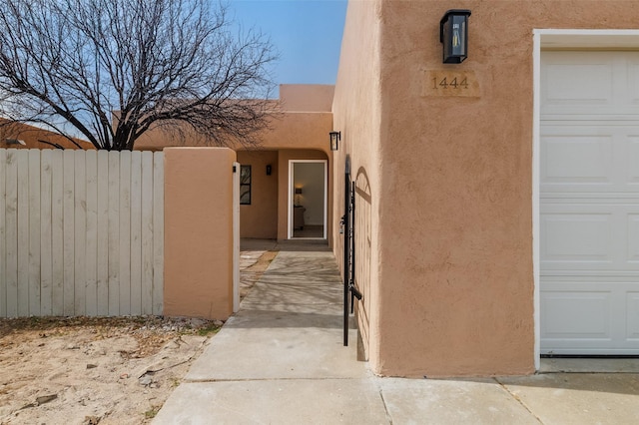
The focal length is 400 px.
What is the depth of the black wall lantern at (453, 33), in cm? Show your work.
Edge pixels: (455, 9), (455, 63)
Real size ~ 37.2 cm
Size in pixels = 63 - 9 = 54 px
Distance = focal length * real size / size in pixels = 400 * 37.2 / 54 = 275.6 cm
